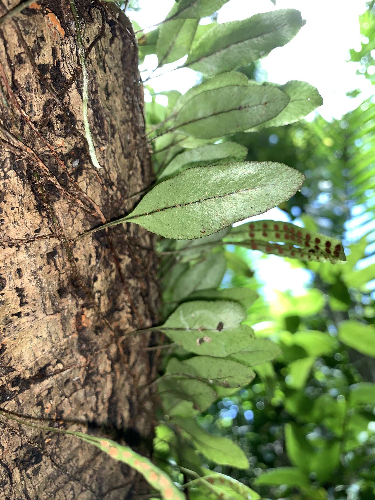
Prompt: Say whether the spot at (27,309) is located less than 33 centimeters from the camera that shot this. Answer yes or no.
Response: yes

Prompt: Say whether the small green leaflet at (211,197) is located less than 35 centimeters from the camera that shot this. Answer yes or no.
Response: yes

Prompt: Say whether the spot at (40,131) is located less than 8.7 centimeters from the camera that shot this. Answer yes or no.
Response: no

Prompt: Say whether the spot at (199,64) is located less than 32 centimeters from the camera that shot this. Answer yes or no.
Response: yes

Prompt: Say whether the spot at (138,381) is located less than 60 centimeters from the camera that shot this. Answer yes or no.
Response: yes

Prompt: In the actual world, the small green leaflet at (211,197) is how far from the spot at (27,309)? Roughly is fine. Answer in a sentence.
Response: Measured in 3D, the distance from the small green leaflet at (211,197) to the spot at (27,309) is 7 centimeters.

